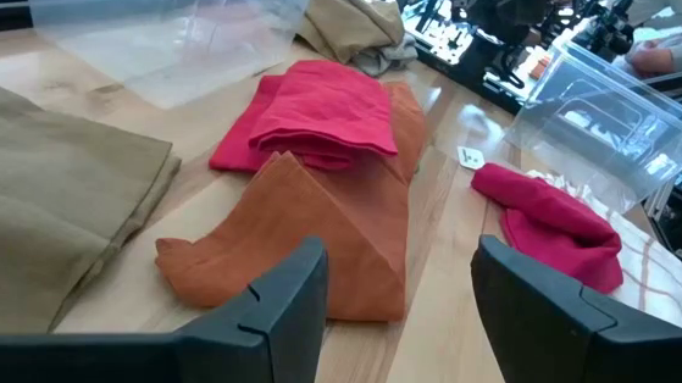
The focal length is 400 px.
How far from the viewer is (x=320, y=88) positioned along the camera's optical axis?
1.247 ft

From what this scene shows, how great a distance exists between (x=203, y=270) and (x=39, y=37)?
29.7cm

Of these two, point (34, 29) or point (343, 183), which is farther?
point (34, 29)

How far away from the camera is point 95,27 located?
34.7 centimetres

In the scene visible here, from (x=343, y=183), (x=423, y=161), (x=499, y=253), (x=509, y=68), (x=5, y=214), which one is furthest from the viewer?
(x=509, y=68)

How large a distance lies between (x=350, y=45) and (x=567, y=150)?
358mm

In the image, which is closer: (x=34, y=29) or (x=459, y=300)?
(x=459, y=300)

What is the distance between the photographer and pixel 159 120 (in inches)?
13.29

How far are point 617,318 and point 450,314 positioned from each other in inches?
9.73

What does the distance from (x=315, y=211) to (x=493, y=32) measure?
0.569 m

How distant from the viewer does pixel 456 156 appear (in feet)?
1.621

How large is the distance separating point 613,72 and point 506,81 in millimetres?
181

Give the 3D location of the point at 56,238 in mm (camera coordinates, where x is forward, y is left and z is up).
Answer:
(199, 139, -23)

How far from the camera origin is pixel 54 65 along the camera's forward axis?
1.117ft

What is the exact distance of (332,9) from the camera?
561mm

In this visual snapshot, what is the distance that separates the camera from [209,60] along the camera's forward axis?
1.224 ft

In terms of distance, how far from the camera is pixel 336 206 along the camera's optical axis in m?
0.250

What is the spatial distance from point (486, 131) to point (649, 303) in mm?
312

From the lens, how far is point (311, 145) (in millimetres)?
291

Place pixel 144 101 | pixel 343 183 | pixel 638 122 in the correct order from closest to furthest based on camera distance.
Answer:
pixel 343 183
pixel 144 101
pixel 638 122

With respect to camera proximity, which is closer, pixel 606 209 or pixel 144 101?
pixel 144 101

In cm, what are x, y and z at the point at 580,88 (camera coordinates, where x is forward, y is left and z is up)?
(52.8, -33.3, 14.4)

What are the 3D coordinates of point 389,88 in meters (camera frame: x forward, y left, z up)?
(0.479, -0.060, 0.126)
